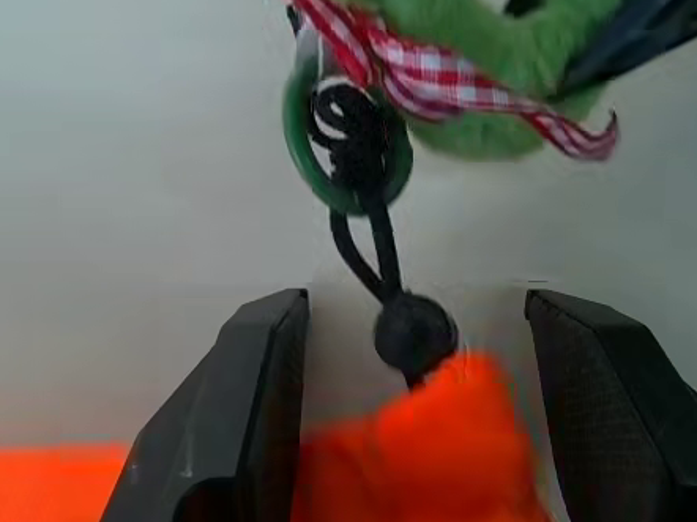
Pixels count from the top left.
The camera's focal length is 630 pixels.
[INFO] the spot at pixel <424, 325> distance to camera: 8.5 centimetres.
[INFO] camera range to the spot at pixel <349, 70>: 7.3 centimetres.
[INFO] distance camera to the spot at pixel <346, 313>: 9.9 centimetres.
